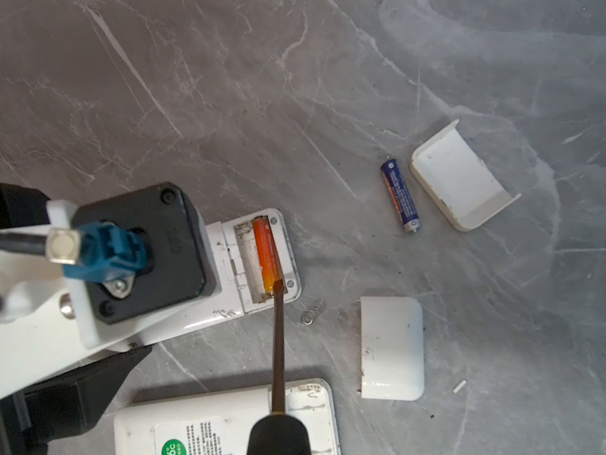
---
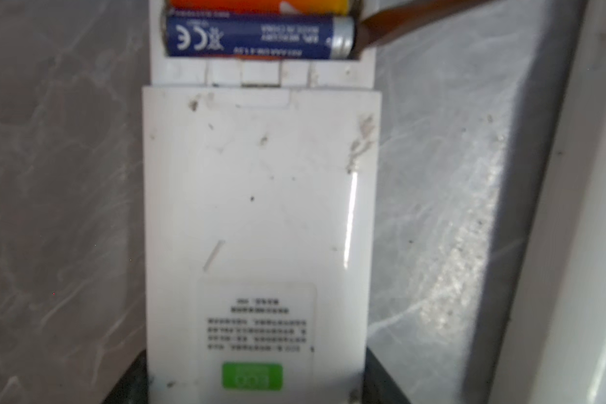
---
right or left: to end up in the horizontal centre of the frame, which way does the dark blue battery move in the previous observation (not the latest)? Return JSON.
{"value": "left"}
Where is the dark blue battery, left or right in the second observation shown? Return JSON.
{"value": "left"}
